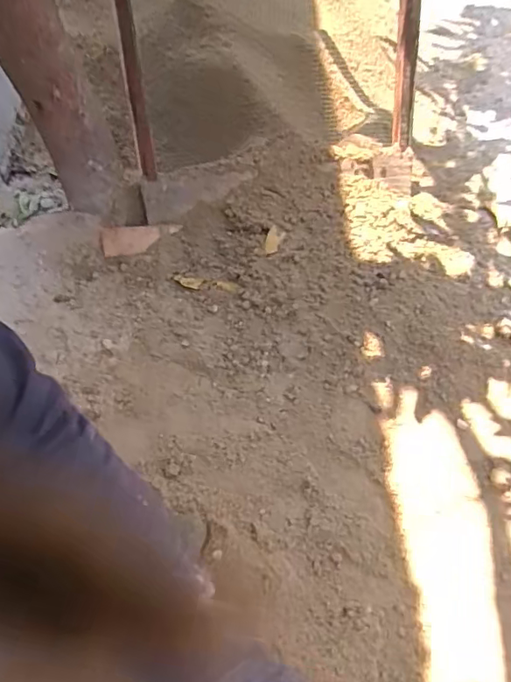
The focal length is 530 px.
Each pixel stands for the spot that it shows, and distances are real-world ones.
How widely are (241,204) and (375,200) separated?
461mm

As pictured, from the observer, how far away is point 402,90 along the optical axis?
5.779ft

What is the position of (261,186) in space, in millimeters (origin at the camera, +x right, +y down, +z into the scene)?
(19, -503, 1742)

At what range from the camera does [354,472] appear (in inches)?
55.30

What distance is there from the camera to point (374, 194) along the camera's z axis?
1.799 metres

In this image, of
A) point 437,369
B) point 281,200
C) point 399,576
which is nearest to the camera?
point 399,576

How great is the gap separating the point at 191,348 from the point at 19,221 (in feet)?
2.493

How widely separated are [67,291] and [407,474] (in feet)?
3.759

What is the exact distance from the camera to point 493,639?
1.216m

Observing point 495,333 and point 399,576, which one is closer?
point 399,576

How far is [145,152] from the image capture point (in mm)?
1698

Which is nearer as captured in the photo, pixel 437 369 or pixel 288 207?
pixel 437 369

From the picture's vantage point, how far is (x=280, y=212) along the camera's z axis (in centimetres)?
171.7

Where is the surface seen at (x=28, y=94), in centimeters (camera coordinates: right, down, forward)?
(-61.5, -66.7, 148.1)

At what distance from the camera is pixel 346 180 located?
178.3cm

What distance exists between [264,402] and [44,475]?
1.145 m

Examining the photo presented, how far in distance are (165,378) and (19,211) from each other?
0.868 meters

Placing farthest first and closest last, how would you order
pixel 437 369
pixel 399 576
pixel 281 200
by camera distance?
pixel 281 200 → pixel 437 369 → pixel 399 576

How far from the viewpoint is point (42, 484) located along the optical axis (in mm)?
351

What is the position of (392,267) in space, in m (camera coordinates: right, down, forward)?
(0.434, -0.233, 1.675)

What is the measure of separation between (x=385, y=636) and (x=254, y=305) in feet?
3.104

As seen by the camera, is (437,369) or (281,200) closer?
(437,369)

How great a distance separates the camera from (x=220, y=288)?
65.32 inches
